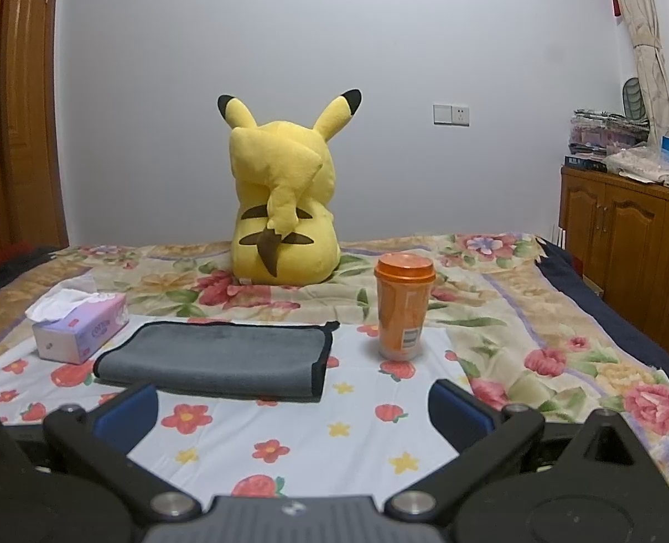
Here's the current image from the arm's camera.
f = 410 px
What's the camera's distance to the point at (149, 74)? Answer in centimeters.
approx. 167.7 centimeters

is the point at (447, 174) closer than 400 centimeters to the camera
yes

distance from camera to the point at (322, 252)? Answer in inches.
approx. 35.1 inches

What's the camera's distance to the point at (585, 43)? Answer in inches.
approx. 61.7 inches

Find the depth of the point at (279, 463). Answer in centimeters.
approx. 36.0 centimeters

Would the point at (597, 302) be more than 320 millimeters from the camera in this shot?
yes

